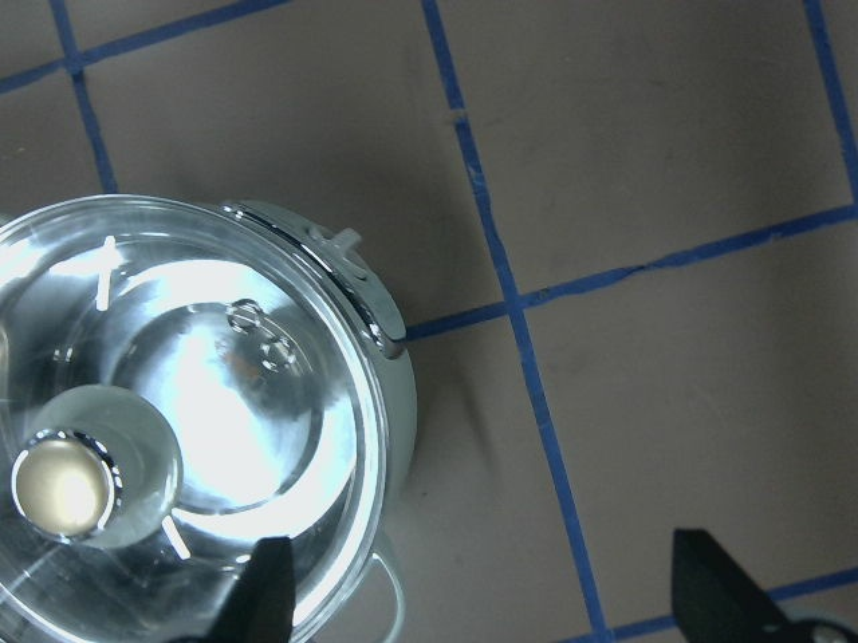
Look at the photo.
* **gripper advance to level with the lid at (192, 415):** 23 cm
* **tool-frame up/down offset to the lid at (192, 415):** 3 cm down
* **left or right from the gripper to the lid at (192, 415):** Left
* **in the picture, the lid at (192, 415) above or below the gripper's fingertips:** Above
